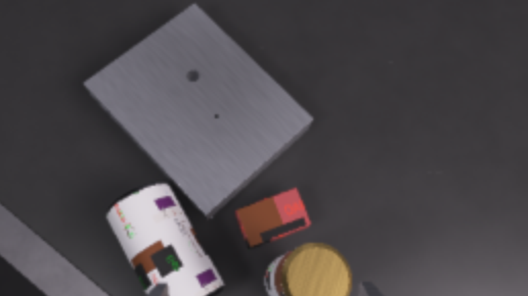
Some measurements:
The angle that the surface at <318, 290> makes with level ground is 0 deg.
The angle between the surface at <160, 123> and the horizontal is 0 deg.
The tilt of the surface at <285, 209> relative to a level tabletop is 0 deg.
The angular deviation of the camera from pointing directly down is 21 deg.
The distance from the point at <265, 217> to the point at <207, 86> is 15.6 cm.
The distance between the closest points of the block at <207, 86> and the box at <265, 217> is 1.6 cm.
